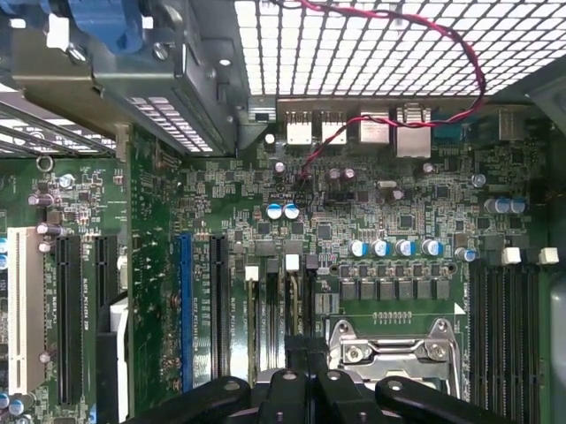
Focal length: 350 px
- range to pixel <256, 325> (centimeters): 19.2
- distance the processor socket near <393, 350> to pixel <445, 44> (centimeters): 15.1
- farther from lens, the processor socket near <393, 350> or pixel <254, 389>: processor socket near <393, 350>
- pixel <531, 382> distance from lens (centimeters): 19.5
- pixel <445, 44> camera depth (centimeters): 11.1
